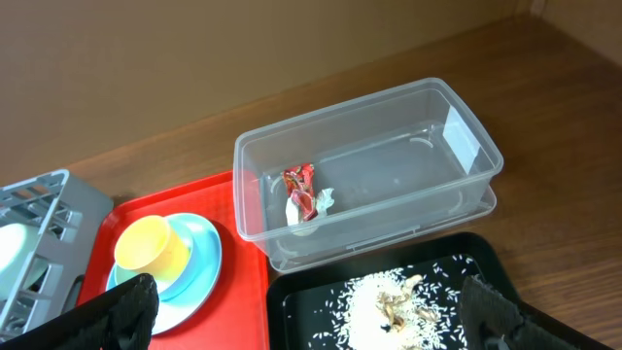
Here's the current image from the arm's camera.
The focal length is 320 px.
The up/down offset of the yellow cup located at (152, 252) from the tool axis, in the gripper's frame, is 18 cm down.
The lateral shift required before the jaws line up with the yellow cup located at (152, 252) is 20 cm left.
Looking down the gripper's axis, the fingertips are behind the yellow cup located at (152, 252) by 25 cm.
